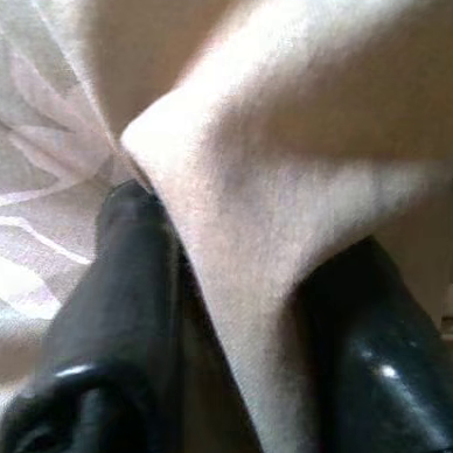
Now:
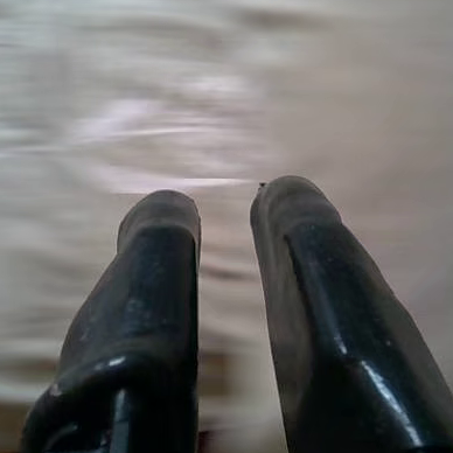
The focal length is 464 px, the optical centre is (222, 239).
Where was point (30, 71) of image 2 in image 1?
out of view
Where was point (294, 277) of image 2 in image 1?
on the gripper
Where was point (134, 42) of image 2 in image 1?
out of view
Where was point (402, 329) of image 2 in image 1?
on the gripper
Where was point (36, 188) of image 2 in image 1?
out of view
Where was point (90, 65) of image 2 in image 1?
out of view
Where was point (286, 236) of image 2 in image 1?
on the gripper
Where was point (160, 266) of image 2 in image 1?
on the gripper
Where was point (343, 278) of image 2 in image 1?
on the gripper
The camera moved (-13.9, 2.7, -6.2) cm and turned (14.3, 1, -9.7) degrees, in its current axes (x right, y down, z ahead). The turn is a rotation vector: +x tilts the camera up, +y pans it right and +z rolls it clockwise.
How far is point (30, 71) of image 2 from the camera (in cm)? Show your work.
Match in image 1: out of view, so can't triangulate
Depth by eye ≈ 27.6 cm
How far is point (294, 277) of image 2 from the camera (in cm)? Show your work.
Match in image 1: it moves with the camera, so can't triangulate
Depth by eye ≈ 6.5 cm
